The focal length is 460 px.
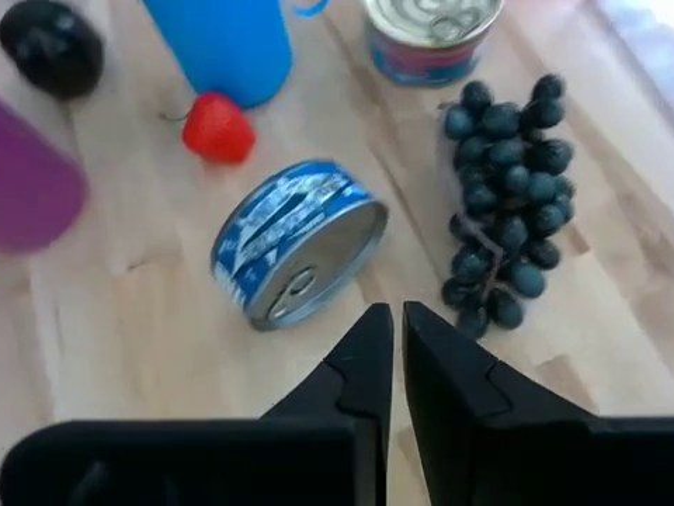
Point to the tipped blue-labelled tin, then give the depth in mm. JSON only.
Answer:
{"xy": [296, 242], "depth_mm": 182}

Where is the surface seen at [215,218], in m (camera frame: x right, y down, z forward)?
(-0.073, -0.021, 0.282)

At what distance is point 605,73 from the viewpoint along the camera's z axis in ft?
0.956

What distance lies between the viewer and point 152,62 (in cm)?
32.6

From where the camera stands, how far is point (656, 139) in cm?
27.3

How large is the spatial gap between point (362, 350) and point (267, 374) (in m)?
0.182

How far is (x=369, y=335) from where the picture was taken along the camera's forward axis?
85 millimetres

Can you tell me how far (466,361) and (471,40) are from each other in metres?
0.242

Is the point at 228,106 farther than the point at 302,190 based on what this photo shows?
Yes

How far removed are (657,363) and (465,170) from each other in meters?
0.144

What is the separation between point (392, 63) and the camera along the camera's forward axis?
287mm

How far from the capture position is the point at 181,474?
35 mm

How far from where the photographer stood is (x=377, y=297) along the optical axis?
258mm

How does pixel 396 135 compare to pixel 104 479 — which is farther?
pixel 396 135

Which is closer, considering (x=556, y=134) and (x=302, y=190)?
(x=302, y=190)

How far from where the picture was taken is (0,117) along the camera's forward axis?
23.0 centimetres

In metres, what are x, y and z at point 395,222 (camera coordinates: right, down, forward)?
(0.035, -0.018, 0.271)

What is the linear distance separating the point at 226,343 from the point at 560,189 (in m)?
0.201
